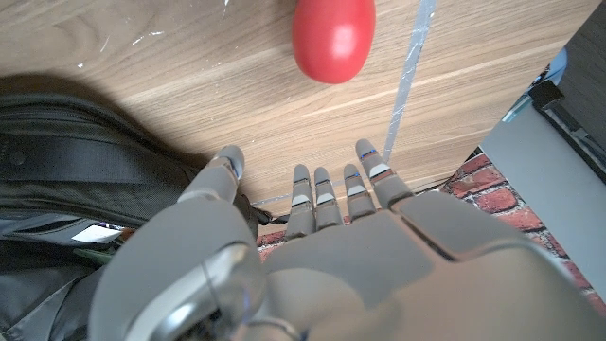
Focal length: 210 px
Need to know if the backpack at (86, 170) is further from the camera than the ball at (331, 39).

yes

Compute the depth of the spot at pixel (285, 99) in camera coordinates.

It's roughly 29.2 centimeters from the lens.

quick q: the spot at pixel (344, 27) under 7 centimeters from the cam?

no

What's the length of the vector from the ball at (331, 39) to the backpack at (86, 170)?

~26.2 centimeters

